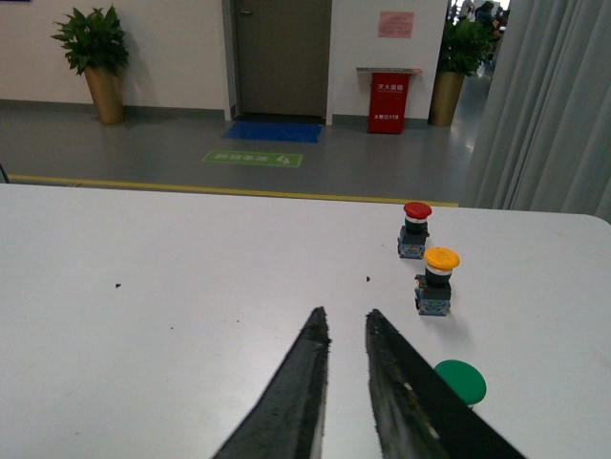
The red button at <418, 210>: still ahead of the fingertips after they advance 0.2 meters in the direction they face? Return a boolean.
true

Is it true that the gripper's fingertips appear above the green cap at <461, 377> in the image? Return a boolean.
True.

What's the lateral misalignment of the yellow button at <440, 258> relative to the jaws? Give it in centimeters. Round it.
It comes to 13 centimeters right.

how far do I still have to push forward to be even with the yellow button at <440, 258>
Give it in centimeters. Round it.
26 centimeters or so.

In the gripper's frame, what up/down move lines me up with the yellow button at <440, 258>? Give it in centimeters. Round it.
It's 15 centimeters down in the gripper's frame.

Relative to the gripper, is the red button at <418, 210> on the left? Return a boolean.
false

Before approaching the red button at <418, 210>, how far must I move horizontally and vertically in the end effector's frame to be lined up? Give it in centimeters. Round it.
Go 14 centimeters right and 15 centimeters down.

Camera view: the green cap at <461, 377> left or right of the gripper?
For the green cap at <461, 377>, it's right.

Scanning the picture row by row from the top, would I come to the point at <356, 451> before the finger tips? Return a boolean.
False.

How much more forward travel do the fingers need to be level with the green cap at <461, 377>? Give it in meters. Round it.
Approx. 0.11 meters.

